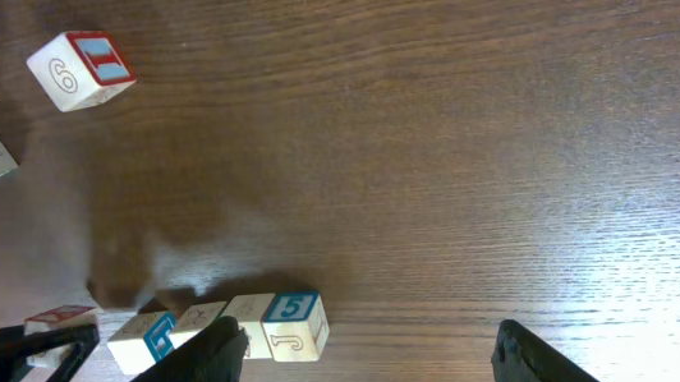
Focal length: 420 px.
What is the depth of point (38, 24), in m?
0.23
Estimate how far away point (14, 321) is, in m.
0.33
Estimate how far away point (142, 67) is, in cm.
23.4
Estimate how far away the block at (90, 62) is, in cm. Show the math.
Real size ≈ 4.2 cm
Endpoints: (46, 92), (115, 46)
Size in pixels = √((115 - 46)² + (92 - 46)²) = 83 px
Depth = focal length × real size / size in pixels = 420 × 4.2 / 83 = 21.3 cm
